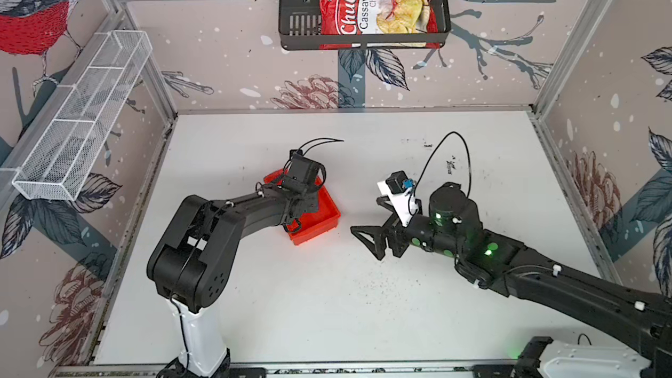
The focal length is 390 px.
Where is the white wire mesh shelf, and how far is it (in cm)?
(91, 100), 82.6 cm
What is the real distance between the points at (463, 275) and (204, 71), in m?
0.920
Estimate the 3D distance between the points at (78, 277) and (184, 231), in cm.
51.3
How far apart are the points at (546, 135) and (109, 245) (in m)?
1.289
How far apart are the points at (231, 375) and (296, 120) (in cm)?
72.9
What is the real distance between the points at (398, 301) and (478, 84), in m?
0.714
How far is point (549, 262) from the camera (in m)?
0.549
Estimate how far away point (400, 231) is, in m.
0.682
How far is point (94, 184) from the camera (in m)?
0.906
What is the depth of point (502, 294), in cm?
58.9
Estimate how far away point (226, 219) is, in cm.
52.2
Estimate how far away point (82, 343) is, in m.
0.850
